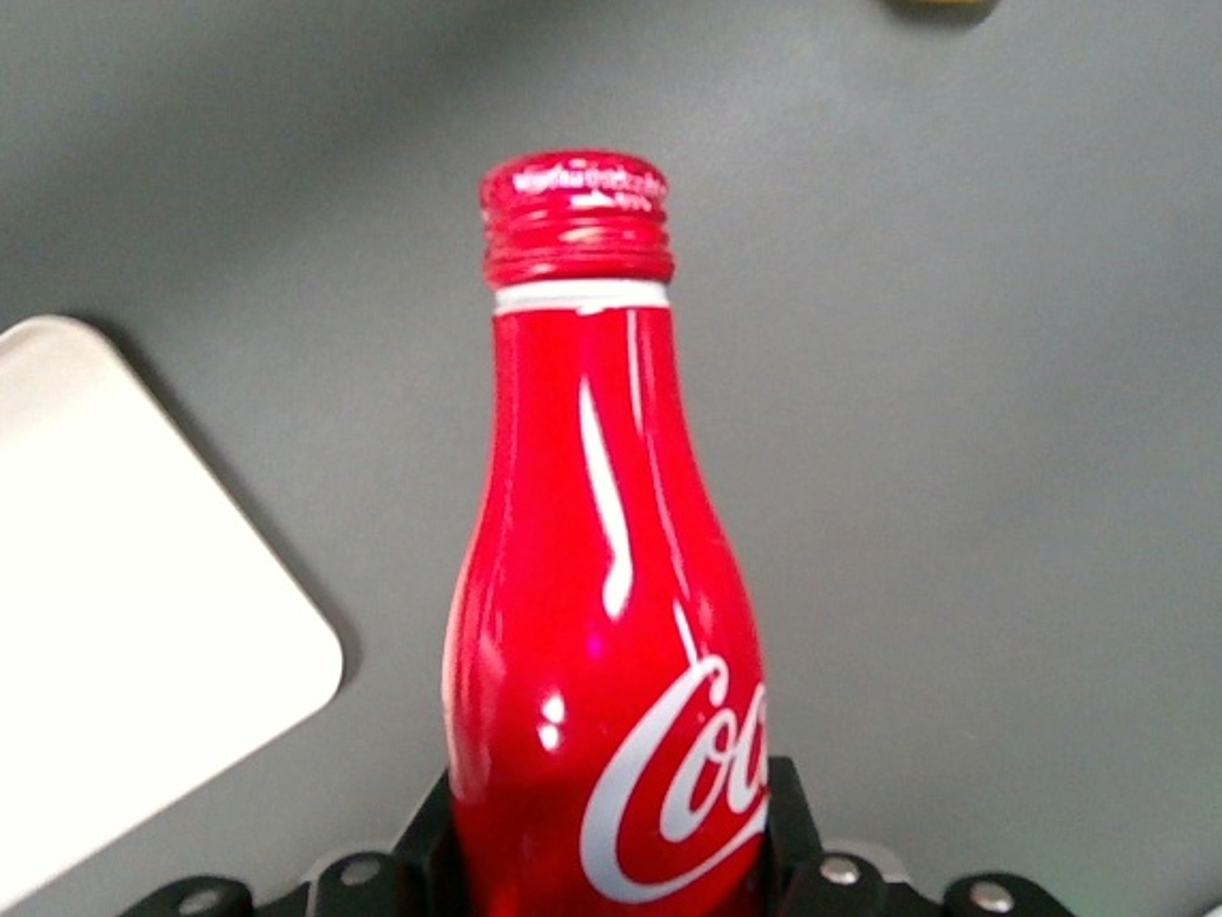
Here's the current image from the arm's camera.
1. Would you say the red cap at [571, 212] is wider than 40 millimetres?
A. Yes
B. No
B. No
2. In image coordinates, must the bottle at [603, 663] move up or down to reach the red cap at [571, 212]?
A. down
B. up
B. up
